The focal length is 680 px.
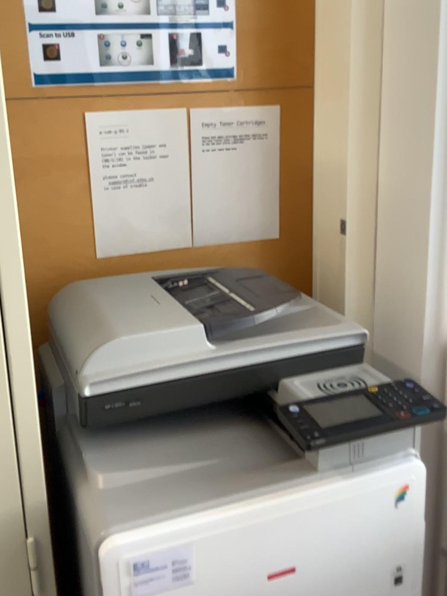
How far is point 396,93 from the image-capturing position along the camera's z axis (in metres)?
1.20

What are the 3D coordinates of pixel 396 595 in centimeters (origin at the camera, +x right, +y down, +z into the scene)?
(26, 45, 107)

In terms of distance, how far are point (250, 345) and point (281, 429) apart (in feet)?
0.47

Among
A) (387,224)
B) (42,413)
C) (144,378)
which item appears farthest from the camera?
(387,224)

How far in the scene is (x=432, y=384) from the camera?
4.32 ft

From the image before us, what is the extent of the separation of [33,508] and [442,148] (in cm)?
86

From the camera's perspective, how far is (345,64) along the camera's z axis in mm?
1279

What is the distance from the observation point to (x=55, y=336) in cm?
112

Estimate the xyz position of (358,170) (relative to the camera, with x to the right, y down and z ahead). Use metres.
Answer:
(0.26, -0.24, 1.29)

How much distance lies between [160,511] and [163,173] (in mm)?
733

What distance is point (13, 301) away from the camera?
84 cm

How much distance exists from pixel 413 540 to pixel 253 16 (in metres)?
1.02

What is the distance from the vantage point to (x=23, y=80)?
4.08 feet

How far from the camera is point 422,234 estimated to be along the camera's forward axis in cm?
123

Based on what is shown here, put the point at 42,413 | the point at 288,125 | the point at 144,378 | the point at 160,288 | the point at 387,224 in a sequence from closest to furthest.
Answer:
the point at 144,378, the point at 42,413, the point at 160,288, the point at 387,224, the point at 288,125

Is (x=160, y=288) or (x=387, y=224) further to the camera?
(x=387, y=224)

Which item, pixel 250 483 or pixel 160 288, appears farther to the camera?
pixel 160 288

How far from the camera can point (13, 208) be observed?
2.73 feet

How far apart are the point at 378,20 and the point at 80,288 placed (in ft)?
2.36

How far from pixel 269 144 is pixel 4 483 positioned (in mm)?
892

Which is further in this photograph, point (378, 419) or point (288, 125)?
point (288, 125)

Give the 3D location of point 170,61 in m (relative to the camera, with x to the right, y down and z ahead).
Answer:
(-0.11, -0.47, 1.33)

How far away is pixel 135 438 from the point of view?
1.07 m
